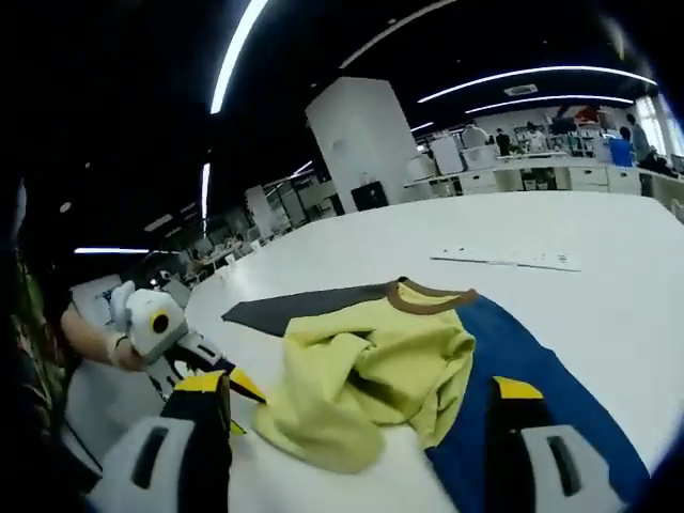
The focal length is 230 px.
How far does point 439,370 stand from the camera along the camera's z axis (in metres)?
0.167

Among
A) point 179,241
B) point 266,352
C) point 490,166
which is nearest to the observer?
point 266,352

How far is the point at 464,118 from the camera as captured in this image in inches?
174.27

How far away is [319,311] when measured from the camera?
1.231 feet

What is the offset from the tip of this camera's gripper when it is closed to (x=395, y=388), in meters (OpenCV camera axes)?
(0.020, 0.033, 0.029)

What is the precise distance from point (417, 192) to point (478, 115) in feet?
14.428

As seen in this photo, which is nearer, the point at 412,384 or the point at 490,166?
the point at 412,384

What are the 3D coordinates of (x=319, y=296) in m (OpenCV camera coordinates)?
(-0.071, 0.045, 0.437)

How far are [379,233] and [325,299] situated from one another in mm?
383

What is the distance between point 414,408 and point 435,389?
22 millimetres

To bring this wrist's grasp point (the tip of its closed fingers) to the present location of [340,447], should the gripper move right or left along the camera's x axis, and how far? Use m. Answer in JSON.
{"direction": "left", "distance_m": 0.023}

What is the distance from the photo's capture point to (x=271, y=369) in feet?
0.884

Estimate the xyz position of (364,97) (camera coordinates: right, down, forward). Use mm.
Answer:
(128, -2388, 2367)

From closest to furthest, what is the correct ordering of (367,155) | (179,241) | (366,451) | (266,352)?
(366,451)
(266,352)
(367,155)
(179,241)

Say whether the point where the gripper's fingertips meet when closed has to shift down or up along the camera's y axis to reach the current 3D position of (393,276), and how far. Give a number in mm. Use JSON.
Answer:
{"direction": "up", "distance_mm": 51}

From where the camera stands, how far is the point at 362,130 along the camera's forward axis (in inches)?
94.83

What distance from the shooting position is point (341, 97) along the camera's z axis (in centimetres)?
230.8

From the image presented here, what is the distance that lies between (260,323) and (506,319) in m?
0.413

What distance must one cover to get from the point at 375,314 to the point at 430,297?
79 mm

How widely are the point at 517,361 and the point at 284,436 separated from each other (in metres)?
0.216

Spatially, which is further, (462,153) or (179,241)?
(179,241)

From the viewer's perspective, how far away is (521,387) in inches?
2.68

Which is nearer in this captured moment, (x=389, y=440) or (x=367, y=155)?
(x=389, y=440)

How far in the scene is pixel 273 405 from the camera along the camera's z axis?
189 millimetres

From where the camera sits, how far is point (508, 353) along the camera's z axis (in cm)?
16.1

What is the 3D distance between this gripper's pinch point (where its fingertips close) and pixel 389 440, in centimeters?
7.7

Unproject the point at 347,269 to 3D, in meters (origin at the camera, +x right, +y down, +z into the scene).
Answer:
(-0.017, -0.009, 0.517)
